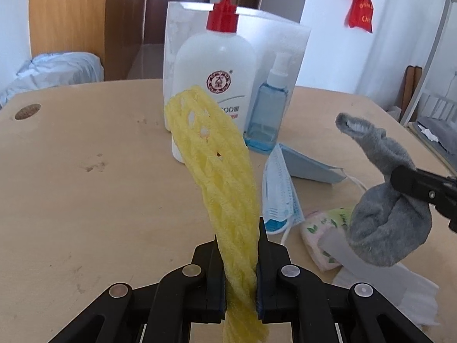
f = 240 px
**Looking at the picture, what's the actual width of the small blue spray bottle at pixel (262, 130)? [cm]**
3.6 centimetres.

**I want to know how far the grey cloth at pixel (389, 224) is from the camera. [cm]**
14.1 centimetres.

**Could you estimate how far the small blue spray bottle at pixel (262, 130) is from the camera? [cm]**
29.1 centimetres.

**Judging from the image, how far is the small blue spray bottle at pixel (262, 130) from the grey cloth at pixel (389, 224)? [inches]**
7.4 inches.

